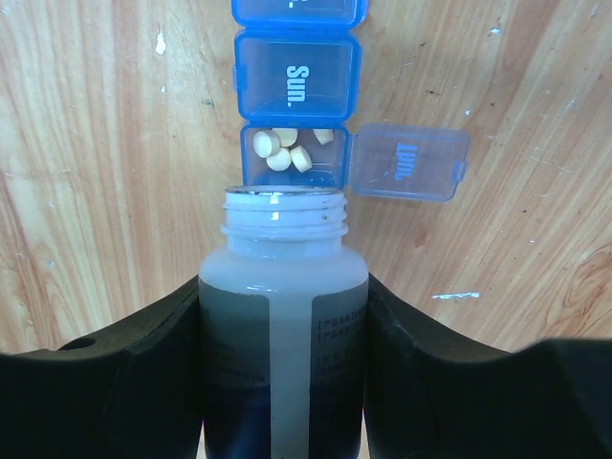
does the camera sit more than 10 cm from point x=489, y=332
yes
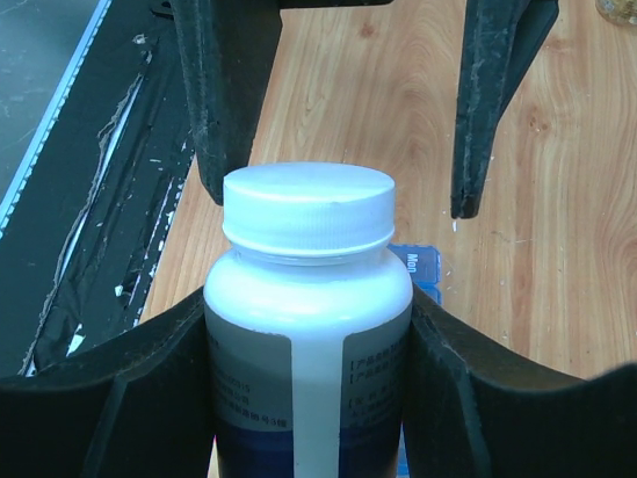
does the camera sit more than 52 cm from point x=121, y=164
no
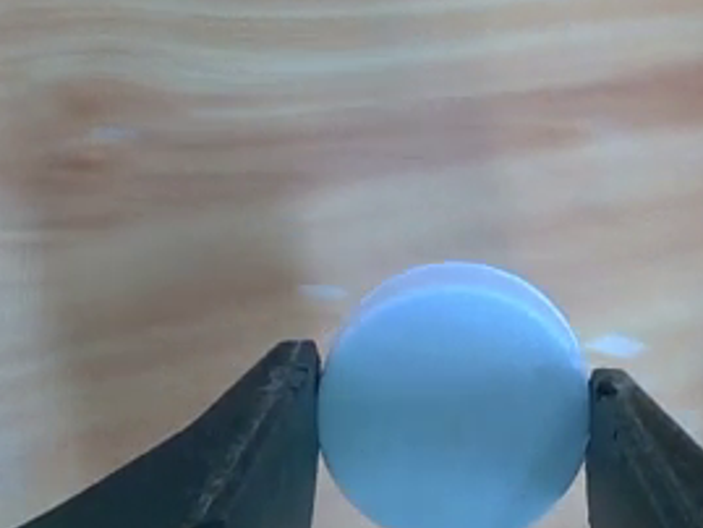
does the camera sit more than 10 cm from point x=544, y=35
yes
